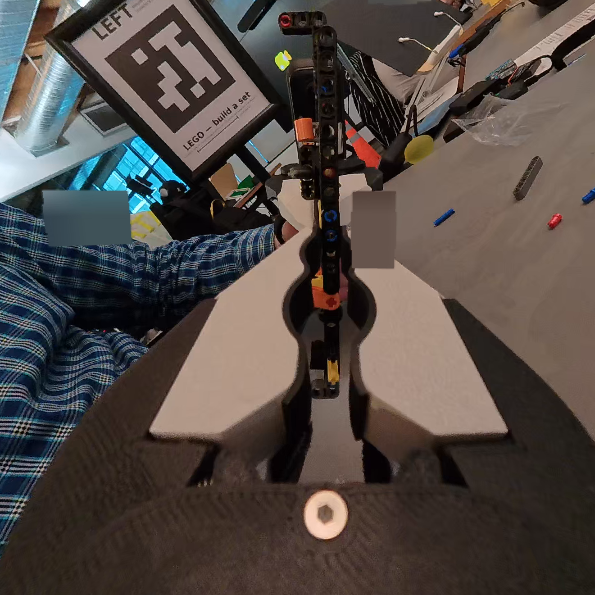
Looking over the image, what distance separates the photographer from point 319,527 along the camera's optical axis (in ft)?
0.174

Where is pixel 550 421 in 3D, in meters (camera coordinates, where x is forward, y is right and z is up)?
(0.064, 0.047, -0.022)

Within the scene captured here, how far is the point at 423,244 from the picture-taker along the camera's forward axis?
359 mm

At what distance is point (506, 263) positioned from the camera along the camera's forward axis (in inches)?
9.76

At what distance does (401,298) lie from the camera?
93mm

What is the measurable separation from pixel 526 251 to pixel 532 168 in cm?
10.8

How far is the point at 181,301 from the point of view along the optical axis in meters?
0.457

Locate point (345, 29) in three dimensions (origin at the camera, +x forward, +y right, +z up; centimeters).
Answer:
(77.3, 11.7, 62.2)

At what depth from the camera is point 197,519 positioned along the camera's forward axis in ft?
0.176

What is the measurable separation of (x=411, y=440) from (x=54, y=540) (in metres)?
0.055

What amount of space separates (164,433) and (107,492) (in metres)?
0.011

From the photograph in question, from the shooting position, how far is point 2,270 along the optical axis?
1.122 ft

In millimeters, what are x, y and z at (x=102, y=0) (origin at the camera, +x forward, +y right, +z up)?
(576, -308, 482)

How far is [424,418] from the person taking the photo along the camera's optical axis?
2.62 inches

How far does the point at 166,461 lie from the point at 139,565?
0.016 meters

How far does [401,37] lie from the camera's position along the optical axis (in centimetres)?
79.3
